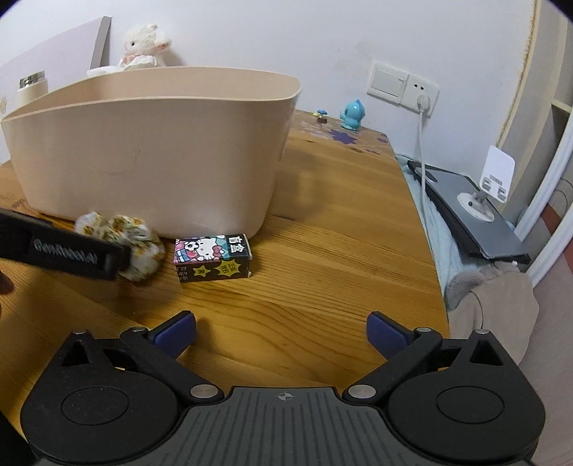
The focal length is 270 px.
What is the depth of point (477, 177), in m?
0.60
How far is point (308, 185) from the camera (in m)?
0.31
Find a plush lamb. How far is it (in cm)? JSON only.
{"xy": [143, 45], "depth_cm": 43.6}
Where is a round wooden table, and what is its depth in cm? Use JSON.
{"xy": [322, 251], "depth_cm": 23.0}
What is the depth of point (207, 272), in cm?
17.9
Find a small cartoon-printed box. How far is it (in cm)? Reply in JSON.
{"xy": [213, 262], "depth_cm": 17.2}
